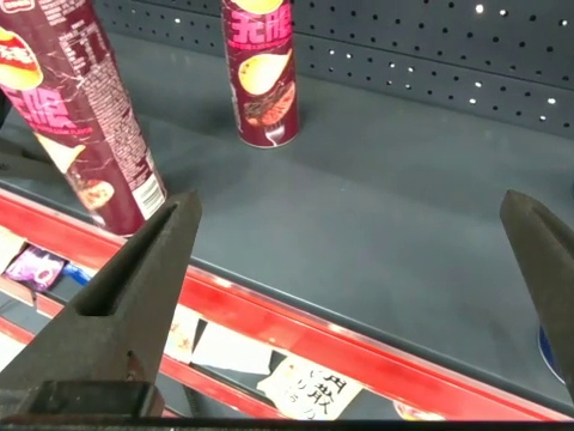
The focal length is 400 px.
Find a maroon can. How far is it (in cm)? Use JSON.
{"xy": [37, 41], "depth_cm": 19.1}
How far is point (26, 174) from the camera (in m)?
0.378
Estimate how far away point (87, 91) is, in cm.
22.3
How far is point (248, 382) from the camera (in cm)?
65.7
